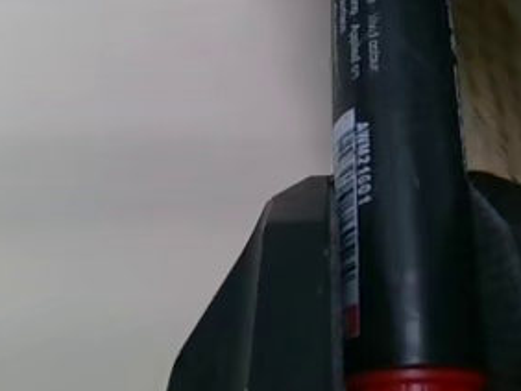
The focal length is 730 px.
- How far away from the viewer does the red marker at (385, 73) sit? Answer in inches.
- Looks like 3.8 in.
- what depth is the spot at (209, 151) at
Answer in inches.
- Its depth is about 5.4 in.
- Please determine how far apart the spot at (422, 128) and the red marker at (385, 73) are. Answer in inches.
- Estimated: 0.4 in.
